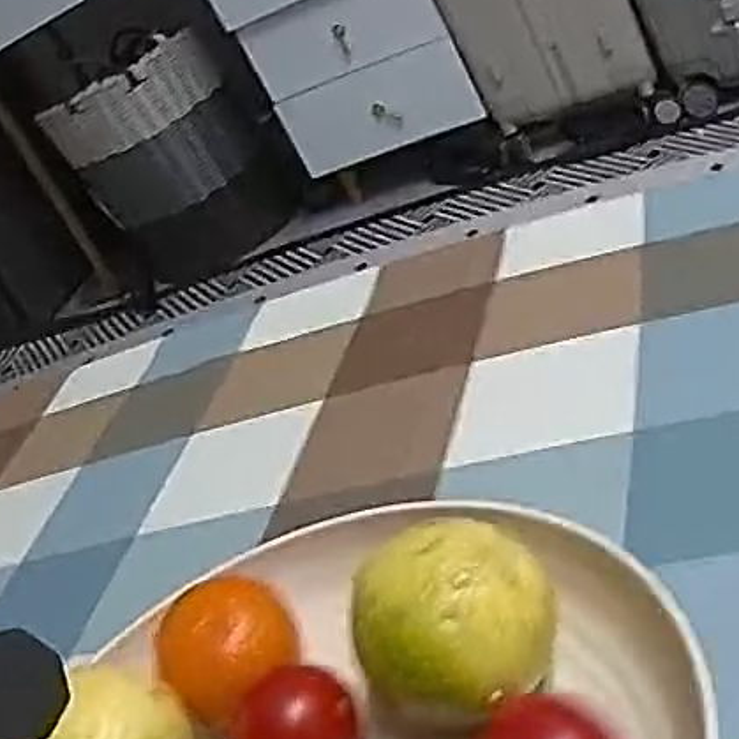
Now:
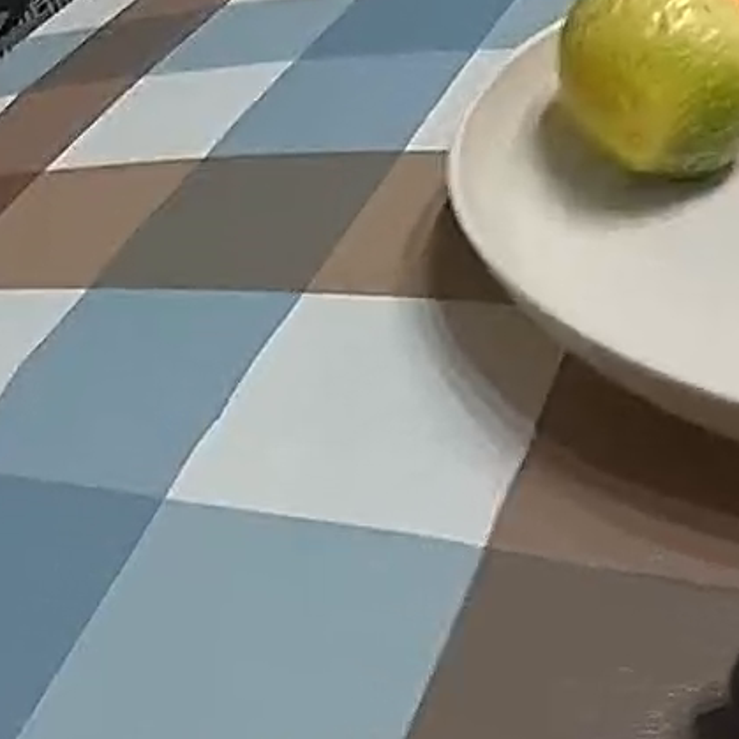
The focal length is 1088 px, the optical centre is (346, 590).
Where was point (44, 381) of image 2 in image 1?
out of view
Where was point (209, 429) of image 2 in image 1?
out of view
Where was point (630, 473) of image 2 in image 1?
out of view
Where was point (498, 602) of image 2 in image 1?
out of view
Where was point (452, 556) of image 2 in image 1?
out of view
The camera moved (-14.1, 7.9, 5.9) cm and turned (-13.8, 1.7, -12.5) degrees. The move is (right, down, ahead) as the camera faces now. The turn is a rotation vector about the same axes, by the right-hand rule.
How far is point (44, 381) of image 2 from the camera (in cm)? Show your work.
Match in image 1: out of view, so can't triangulate
Estimated depth ≈ 24.5 cm
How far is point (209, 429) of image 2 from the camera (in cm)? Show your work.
Match in image 1: out of view, so can't triangulate
Estimated depth ≈ 21.7 cm
